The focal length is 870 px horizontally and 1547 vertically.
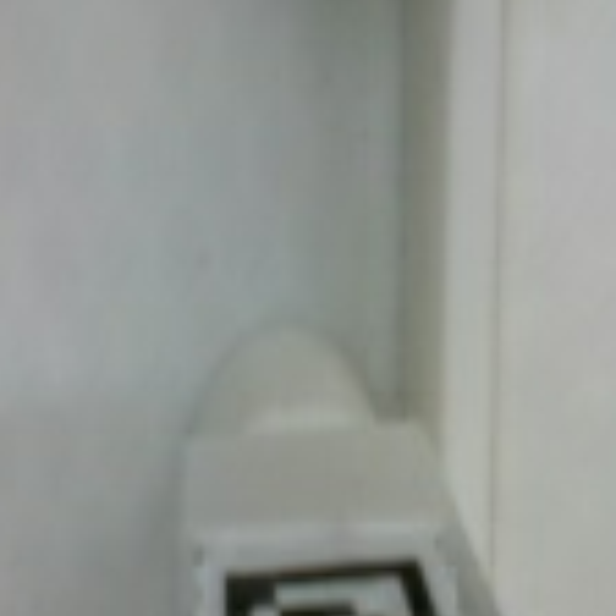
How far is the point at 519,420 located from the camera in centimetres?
11.6

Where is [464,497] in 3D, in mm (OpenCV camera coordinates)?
(21, 14, 117)

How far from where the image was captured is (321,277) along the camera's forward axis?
13.8 cm

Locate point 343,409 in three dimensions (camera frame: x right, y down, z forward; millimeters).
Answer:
(5, 8, 129)

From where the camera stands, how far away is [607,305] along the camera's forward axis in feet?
0.377

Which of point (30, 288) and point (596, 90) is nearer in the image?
point (596, 90)

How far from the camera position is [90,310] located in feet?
0.441

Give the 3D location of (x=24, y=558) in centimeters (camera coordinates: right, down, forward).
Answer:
(-4.5, 2.2, 13.8)

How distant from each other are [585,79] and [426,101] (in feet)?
0.070

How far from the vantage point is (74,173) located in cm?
13.1

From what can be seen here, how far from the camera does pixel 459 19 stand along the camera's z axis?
0.109 meters

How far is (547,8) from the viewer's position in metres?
0.109

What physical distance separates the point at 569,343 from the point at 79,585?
79 millimetres

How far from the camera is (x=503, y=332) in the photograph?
0.114 meters

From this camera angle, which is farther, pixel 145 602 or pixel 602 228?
pixel 145 602

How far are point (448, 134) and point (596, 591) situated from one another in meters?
0.041

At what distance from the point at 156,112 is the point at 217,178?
11 millimetres

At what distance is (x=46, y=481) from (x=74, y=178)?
2.8 centimetres

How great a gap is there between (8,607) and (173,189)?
0.152ft

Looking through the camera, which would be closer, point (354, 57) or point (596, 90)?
point (596, 90)

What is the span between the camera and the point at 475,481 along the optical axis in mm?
116
